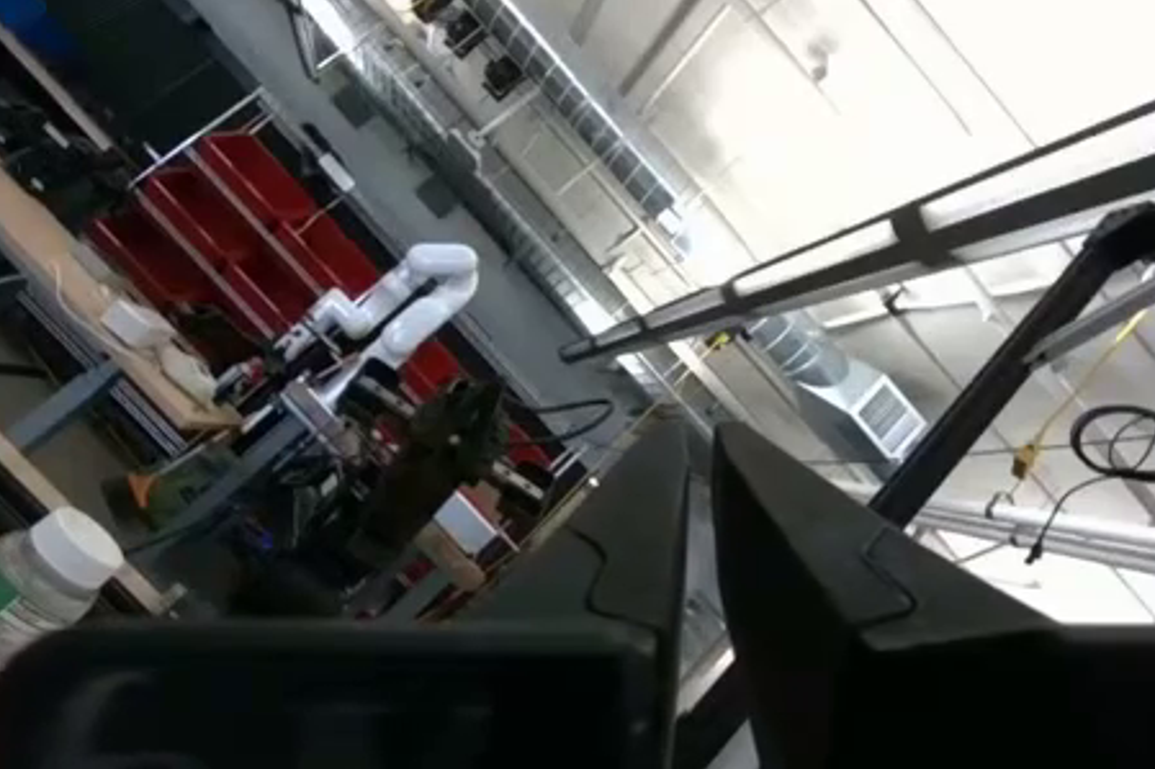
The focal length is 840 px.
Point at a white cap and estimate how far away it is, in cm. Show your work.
Pixel: (75, 546)
Endpoints: (46, 517), (106, 577)
Span in the image = sqrt((106 - 46)**2 + (577 - 517)**2) = 85 px
True span ~ 4.7 cm
Depth = focal length * true span / span in the image = 840 * 4.7 / 85 = 46.4 cm
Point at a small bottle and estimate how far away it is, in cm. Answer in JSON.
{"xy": [24, 592], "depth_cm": 45.5}
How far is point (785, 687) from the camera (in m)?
0.076
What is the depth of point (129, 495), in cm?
321.9
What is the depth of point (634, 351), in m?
4.368
